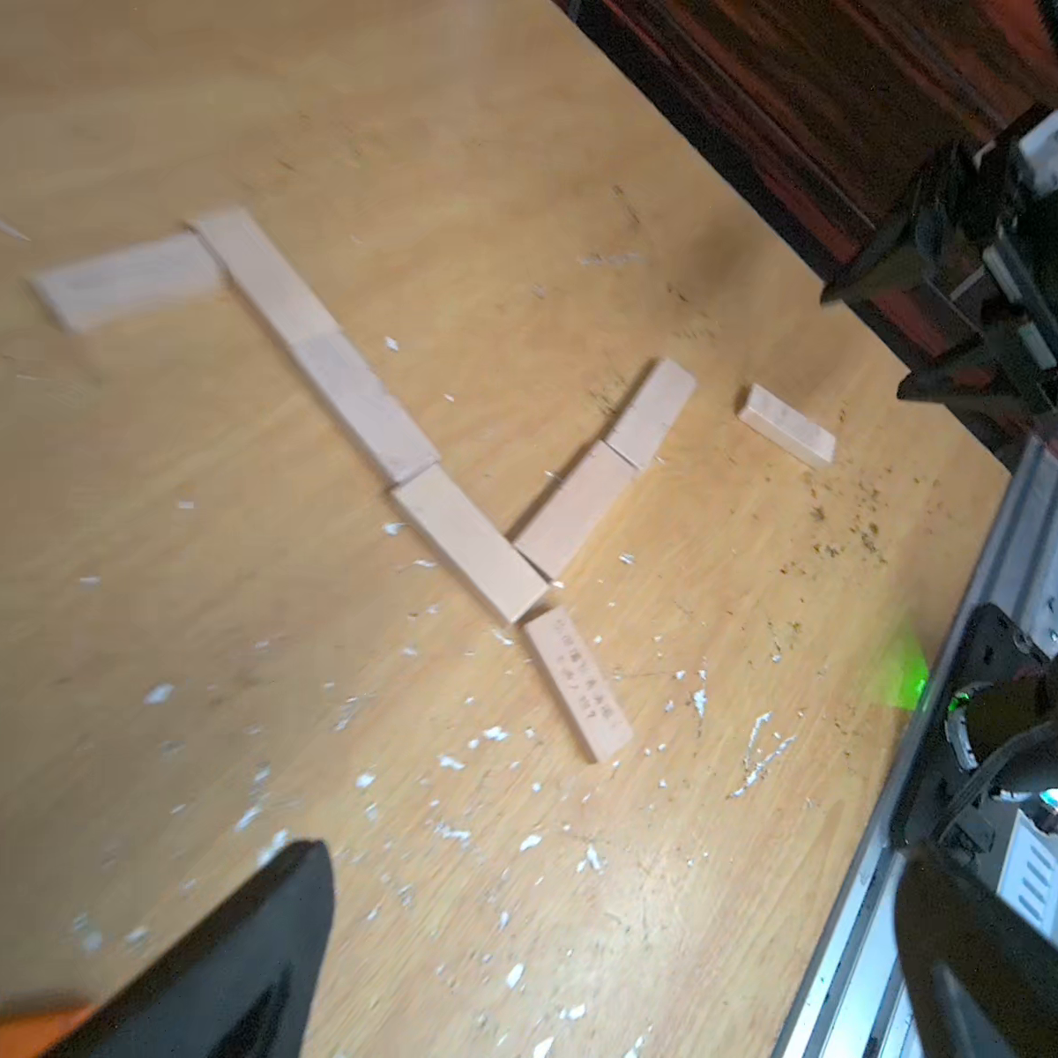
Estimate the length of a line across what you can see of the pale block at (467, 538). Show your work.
Actual size ≈ 8.8 cm
Edge pixels: (413, 479), (529, 607)
Size in pixels = √((529 − 413)² + (607 − 479)²) = 173 px
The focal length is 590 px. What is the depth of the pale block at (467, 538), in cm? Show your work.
Distance from the camera = focal length × actual size / size in pixels = 590 × 8.8 / 173 = 30.0 cm
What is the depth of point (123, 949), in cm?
21.7
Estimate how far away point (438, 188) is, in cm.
40.9
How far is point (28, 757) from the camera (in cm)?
22.7
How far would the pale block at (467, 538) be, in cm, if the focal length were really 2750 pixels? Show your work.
Distance from the camera = focal length × actual size / size in pixels = 2750 × 8.8 / 173 = 139.9 cm
